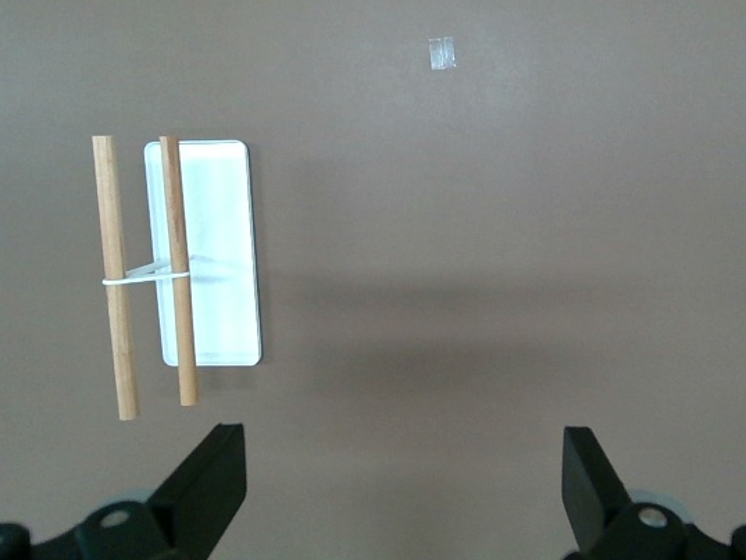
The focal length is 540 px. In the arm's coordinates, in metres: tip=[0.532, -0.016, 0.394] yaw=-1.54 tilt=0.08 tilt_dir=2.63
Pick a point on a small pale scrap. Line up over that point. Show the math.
Small pale scrap: pixel (441, 46)
Where the gripper would land: (446, 232)
Gap right in the picture ≈ -0.003 m
Gap up in the picture ≈ 0.186 m
Picture right, in the arm's axes = (cos(yaw), sin(yaw)) = (cos(-1.54), sin(-1.54)) = (0.031, -1.000)
Picture up, in the arm's axes = (-sin(yaw), cos(yaw)) = (1.000, 0.031)
Move = gap right * picture right + gap up * picture up = -0.003 * (0.031, -1.000) + 0.186 * (1.000, 0.031) = (0.186, 0.009) m
Target = tip + move = (0.532, -0.016) + (0.186, 0.009) = (0.718, -0.007) m
Distance to move = sqrt(0.186^2 + 0.009^2) = 0.186 m
Lined up already (within 0.02 m)? 0.186 >= 0.02, so no
